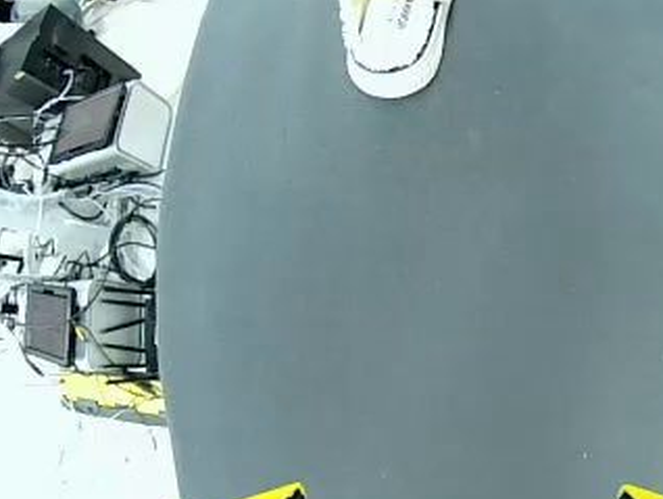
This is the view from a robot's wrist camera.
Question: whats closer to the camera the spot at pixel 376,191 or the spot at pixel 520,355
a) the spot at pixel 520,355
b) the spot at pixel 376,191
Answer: a)

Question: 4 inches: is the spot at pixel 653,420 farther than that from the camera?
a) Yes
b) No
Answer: a)

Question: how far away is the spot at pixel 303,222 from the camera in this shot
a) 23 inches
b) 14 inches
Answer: b)

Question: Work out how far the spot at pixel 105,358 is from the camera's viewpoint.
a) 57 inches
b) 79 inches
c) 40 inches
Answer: c)

